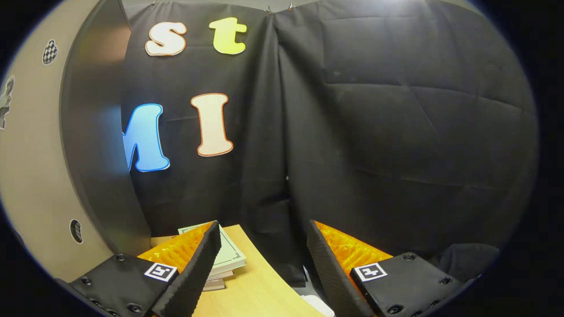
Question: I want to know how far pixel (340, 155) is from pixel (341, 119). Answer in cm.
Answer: 15.5

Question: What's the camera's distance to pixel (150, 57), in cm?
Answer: 48.7

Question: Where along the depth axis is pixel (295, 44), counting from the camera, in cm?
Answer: 71.5

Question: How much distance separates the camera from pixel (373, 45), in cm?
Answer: 51.2

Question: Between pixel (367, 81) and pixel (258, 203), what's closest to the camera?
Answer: pixel (367, 81)

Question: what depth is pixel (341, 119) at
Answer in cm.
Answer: 66.0

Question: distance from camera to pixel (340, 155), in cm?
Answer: 68.8

